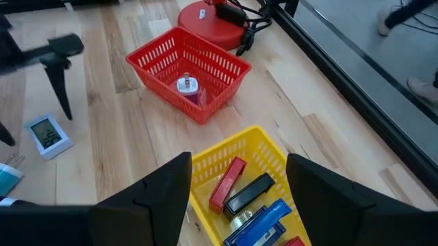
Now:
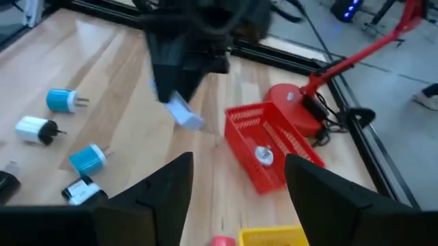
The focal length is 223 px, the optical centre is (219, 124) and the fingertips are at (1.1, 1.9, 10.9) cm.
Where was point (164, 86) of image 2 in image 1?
out of view
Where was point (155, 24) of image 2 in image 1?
out of view
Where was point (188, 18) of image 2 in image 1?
out of view
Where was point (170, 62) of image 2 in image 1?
out of view
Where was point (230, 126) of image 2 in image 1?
[142, 74]
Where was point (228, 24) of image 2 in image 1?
out of view
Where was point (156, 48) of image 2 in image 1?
out of view
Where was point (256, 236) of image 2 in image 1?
[205, 159]
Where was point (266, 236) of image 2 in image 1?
[214, 155]
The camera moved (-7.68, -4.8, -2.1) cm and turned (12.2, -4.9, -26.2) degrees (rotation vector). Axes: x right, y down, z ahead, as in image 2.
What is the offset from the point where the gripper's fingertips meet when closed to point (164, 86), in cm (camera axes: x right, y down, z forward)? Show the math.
Same point in image 1: out of view, so can't triangulate
Estimated depth ≈ 21.1 cm
Right of the camera = (x − centre x) × depth ÷ focal length = (164 − 219) × 21.1 ÷ 223 = -5.2 cm
Down from the camera = (y − centre y) × depth ÷ focal length = (86 − 124) × 21.1 ÷ 223 = -3.6 cm
From the fingertips = (right, down, depth) − fingertips = (-5.2, -3.6, 21.1) − (1.1, 1.9, 10.9) = (-6.3, -5.5, 10.2) cm
Between the fingers? no
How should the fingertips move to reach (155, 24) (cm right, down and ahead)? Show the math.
Same point in image 1: out of view, so can't triangulate
Estimated depth ≈ 19.9 cm
Right of the camera = (x − centre x) × depth ÷ focal length = (155 − 219) × 19.9 ÷ 223 = -5.7 cm
Down from the camera = (y − centre y) × depth ÷ focal length = (24 − 124) × 19.9 ÷ 223 = -8.9 cm
From the fingertips = (right, down, depth) − fingertips = (-5.7, -8.9, 19.9) − (1.1, 1.9, 10.9) = (-6.8, -10.8, 9.0) cm
Between the fingers? no
